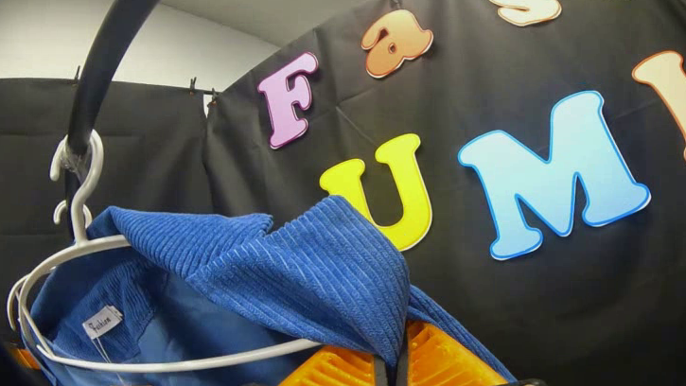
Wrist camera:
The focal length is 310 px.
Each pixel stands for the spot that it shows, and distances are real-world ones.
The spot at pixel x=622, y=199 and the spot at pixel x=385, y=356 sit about 0.62 metres from each other.
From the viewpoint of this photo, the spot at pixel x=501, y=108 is 0.58 metres away.
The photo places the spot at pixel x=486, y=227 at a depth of 0.59 metres.
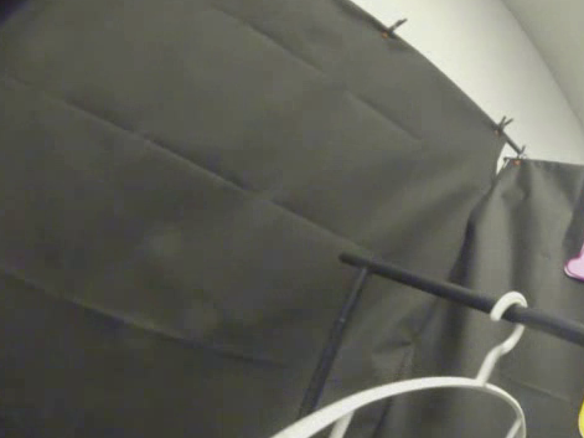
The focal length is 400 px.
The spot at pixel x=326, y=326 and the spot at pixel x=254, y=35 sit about 0.88 metres from each other.
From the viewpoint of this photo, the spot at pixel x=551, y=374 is 0.71 metres away.
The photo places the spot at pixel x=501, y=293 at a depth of 0.96 metres.
